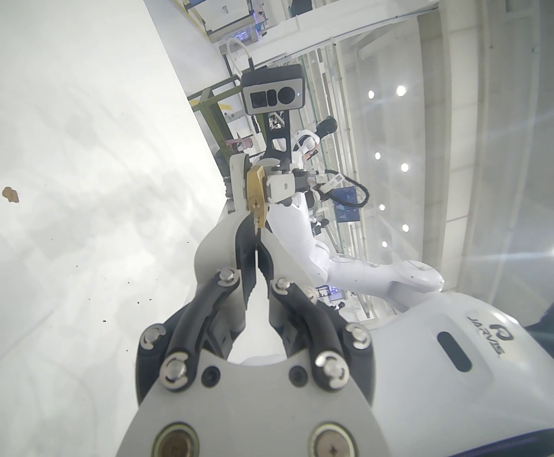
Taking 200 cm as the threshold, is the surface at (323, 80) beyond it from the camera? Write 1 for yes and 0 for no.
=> 1
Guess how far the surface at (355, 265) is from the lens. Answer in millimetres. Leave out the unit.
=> 545
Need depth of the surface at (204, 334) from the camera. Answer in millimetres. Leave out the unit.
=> 72
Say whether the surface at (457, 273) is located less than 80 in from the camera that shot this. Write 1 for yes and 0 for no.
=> 0
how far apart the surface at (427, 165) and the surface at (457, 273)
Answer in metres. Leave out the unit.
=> 2.623
